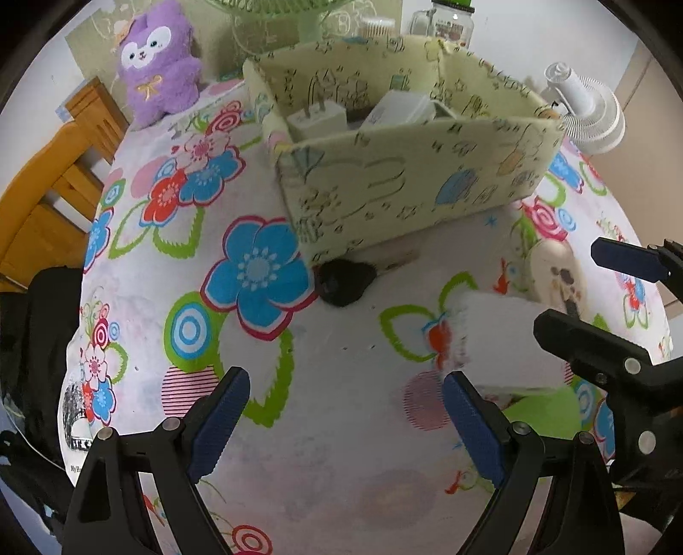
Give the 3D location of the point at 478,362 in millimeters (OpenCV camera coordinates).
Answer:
(71, 34, 122)

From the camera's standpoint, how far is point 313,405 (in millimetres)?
147

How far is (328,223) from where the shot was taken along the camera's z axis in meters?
0.13

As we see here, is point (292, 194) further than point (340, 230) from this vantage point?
No

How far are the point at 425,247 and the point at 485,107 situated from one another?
5.82 inches

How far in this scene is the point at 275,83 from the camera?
0.15m

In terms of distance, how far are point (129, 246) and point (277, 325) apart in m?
0.18

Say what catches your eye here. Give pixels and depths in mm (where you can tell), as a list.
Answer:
- clear plastic case [504,341]
- pale green patterned box [409,188]: 121 mm
- black-headed key [348,280]: 165 mm

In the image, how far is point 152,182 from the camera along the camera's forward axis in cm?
21.3

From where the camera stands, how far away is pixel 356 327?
0.528 ft

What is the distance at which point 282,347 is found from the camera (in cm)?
15.8

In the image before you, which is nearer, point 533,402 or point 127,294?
point 533,402

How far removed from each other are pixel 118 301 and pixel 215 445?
0.624 feet

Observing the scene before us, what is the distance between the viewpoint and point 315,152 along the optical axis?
85 mm

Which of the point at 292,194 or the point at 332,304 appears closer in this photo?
the point at 292,194

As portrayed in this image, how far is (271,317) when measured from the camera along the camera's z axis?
0.16 meters

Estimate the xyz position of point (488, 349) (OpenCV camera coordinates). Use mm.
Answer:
(78, 28, 124)

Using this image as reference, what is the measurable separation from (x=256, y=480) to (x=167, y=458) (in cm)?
10.6
